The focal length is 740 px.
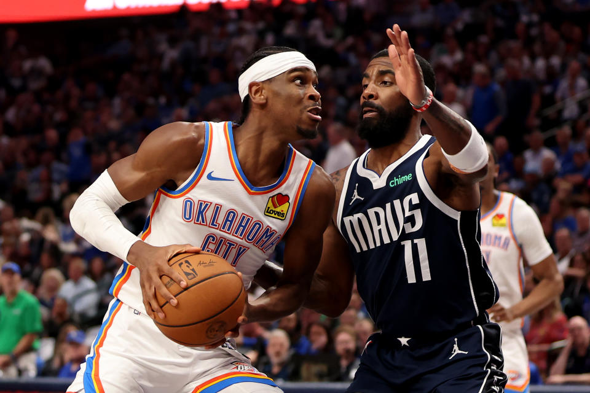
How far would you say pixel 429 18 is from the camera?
1355 cm

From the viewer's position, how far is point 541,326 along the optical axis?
7266 millimetres

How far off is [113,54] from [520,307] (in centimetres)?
1418

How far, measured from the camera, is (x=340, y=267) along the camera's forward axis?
4.00 m

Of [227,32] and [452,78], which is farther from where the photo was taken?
[227,32]

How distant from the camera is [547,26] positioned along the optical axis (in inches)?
461

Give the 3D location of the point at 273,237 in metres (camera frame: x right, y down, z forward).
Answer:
(-0.11, 0.21, 3.66)

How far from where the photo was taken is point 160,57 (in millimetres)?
16406

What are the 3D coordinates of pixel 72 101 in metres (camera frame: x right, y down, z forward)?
(-4.83, -2.07, 15.95)

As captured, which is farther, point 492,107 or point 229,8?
point 229,8

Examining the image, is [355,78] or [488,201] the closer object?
[488,201]

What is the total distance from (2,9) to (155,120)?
5.68 meters

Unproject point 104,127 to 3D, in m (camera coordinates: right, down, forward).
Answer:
(-3.81, -1.38, 14.73)

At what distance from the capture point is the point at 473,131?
10.4ft

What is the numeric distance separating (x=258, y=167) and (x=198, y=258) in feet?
2.34

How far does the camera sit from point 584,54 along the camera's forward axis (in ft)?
37.6

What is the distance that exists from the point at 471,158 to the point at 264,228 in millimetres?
1063

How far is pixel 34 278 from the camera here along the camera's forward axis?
11336 mm

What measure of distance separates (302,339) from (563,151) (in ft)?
15.2

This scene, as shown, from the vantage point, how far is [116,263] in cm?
1088

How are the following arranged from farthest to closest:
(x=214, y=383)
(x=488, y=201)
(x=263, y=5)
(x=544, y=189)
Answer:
1. (x=263, y=5)
2. (x=544, y=189)
3. (x=488, y=201)
4. (x=214, y=383)

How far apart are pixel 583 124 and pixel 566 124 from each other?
0.61m

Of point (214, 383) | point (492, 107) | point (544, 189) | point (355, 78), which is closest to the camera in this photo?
point (214, 383)
